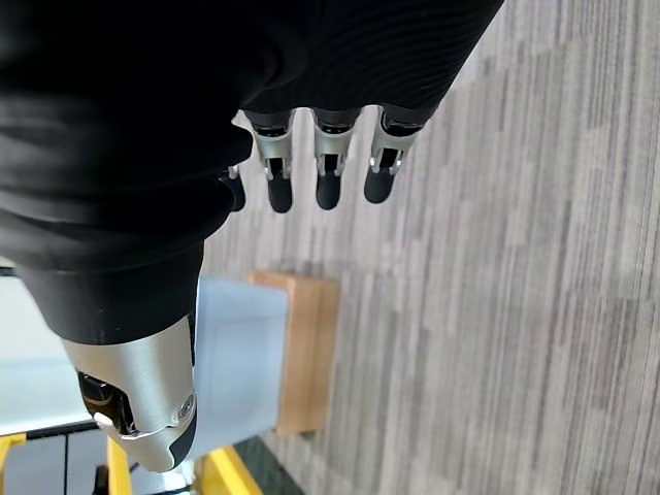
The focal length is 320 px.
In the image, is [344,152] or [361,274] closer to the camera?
[344,152]

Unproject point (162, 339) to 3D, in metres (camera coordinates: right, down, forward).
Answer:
(-0.033, 0.017, 0.072)

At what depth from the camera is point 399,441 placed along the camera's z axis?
74.8 centimetres

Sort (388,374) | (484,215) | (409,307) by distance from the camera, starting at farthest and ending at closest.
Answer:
(388,374) → (409,307) → (484,215)

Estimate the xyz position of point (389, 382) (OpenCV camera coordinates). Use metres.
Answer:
(0.177, 0.281, 0.772)

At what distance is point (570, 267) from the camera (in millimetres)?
488

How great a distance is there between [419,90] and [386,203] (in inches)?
27.53

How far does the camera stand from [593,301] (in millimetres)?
467

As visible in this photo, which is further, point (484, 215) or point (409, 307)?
point (409, 307)

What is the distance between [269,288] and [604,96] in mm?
706

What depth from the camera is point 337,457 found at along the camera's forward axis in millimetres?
925

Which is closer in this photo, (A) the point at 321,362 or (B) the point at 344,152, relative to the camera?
(B) the point at 344,152

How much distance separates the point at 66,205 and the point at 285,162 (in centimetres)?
12.5

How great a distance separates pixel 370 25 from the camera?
2.62 inches

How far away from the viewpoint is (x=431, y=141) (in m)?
0.668

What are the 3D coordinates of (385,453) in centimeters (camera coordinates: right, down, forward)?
(17.0, 45.6, 78.5)

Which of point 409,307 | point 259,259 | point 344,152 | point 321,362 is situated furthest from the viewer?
point 259,259

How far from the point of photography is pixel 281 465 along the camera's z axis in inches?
46.07

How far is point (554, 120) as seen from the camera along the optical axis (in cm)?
49.9

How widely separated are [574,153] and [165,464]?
2.025 ft

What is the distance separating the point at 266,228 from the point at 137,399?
46.52 inches

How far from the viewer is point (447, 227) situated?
64.4 centimetres

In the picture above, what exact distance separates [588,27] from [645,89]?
12.7 cm
